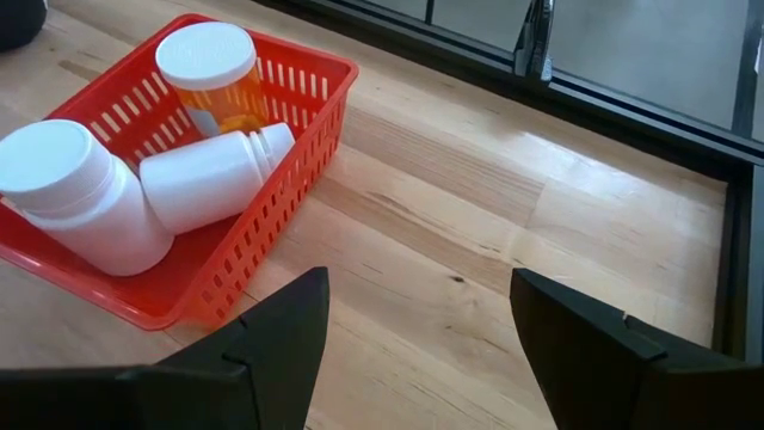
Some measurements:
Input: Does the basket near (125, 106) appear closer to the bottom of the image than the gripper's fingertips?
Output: No.
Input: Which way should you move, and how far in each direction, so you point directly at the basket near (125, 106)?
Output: 0.146m to the left and 0.038m up.
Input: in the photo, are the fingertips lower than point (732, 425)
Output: No.
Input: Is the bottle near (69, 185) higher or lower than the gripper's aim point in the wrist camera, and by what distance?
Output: 0.016m up.
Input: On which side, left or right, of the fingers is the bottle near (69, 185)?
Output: Left.
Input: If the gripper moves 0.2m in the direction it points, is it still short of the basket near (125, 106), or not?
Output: No.
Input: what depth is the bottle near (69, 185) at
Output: 0.139m.
